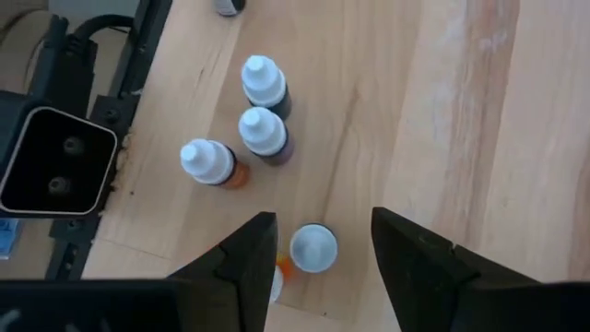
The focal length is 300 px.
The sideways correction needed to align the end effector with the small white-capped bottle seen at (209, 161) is 4.3 centimeters left.
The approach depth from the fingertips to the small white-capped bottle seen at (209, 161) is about 1.1 centimeters.
